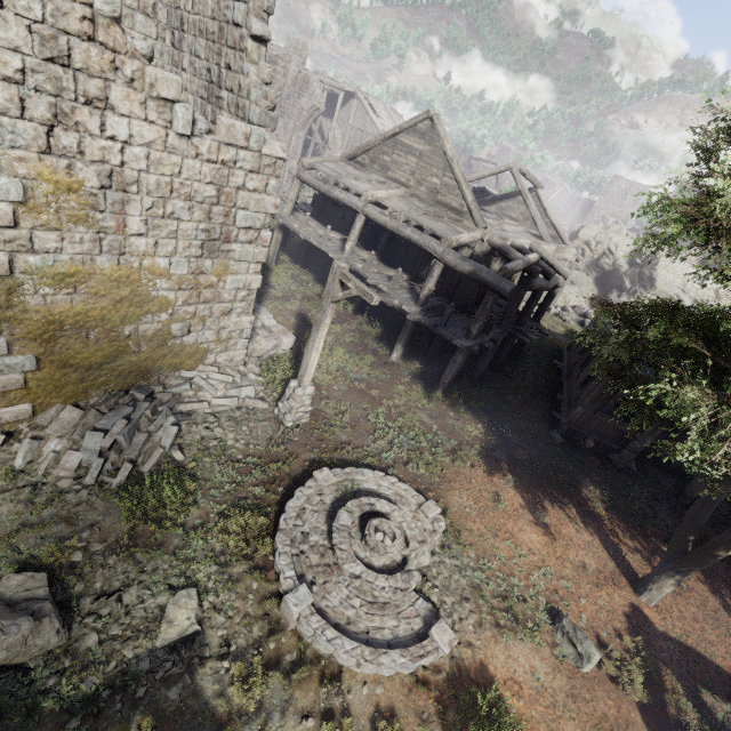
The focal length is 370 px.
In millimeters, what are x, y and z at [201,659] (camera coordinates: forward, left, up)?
(5719, 2565, -4602)

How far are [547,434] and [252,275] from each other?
11961mm

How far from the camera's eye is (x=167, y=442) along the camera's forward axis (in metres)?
8.64

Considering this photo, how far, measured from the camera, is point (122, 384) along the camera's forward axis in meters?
9.10

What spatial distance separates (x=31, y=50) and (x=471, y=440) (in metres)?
13.0

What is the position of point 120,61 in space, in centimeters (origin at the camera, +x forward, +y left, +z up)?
(574, 385, 478)

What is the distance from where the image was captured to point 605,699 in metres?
6.95

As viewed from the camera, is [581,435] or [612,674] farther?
[581,435]

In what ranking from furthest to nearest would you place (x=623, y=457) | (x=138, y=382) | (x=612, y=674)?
(x=623, y=457), (x=138, y=382), (x=612, y=674)

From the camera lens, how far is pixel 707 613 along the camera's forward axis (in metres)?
9.24

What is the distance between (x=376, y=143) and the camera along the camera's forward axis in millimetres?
16938

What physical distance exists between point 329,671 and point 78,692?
357 cm

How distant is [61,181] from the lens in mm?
6082

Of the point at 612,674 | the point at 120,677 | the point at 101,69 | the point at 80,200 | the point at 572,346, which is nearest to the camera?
the point at 120,677

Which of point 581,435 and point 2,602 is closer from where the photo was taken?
point 2,602

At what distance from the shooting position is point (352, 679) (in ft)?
19.9

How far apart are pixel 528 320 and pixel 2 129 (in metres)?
18.1

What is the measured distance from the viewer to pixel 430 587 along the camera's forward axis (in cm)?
774

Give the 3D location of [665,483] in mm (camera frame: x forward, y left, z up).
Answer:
(13648, -11196, -4414)

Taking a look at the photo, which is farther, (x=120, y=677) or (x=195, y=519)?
(x=195, y=519)

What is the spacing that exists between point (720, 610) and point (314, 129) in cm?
4709

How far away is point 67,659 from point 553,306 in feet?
101

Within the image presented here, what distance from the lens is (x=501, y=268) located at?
40.2ft
